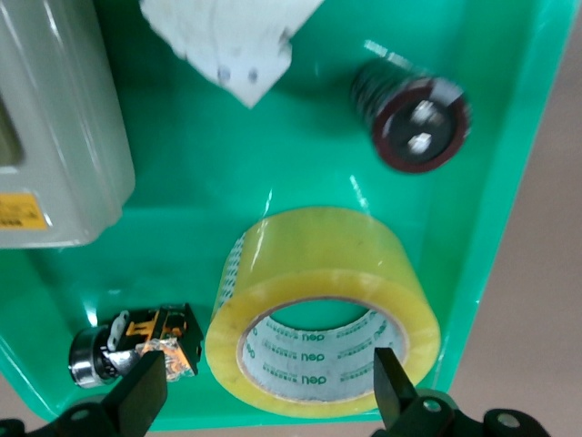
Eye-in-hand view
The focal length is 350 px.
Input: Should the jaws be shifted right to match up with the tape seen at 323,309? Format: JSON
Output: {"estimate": true}
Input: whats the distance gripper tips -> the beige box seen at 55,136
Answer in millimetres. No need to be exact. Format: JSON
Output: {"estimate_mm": 123}
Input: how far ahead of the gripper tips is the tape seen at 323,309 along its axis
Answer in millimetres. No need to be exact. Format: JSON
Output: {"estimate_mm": 52}
